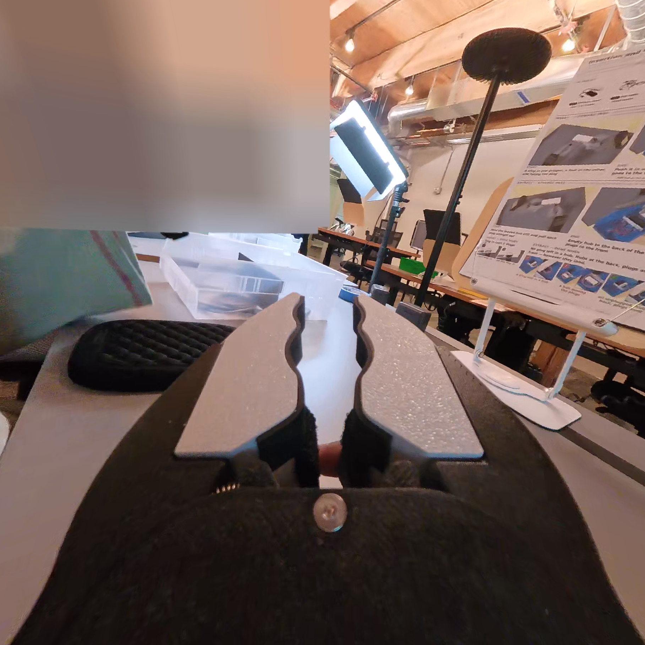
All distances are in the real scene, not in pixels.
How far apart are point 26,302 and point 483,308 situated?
6.588 feet

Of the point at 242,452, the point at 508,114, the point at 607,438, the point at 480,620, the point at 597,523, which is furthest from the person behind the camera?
the point at 508,114

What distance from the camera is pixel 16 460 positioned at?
0.604 feet

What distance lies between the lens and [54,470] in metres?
0.183

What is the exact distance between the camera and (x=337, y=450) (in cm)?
24.1

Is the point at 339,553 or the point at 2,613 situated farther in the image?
the point at 2,613

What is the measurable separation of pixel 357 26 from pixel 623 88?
4.594m

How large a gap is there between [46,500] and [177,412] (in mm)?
170

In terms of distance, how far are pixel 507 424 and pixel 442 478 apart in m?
0.024

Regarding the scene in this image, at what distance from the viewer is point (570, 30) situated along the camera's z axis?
2.219 metres

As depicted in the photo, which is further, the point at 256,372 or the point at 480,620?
the point at 256,372

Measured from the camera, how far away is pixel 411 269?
235.4 centimetres

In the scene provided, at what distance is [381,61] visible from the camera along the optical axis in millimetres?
3996

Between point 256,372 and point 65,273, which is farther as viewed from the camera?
point 65,273

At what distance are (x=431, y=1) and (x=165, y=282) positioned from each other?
173.74 inches

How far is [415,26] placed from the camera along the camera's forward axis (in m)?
3.367

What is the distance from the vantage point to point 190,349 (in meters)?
0.317

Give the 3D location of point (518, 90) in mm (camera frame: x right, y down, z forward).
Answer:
(1938, -2292, 2719)

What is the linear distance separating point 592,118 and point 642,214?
20.6 cm

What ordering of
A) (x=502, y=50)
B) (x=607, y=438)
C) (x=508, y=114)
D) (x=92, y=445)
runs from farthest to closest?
(x=508, y=114)
(x=502, y=50)
(x=607, y=438)
(x=92, y=445)

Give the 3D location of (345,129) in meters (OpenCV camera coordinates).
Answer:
(0.066, -0.560, 0.815)

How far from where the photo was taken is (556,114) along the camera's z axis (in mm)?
499

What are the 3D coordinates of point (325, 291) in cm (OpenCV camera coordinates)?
(0.6, -6.0, 55.5)
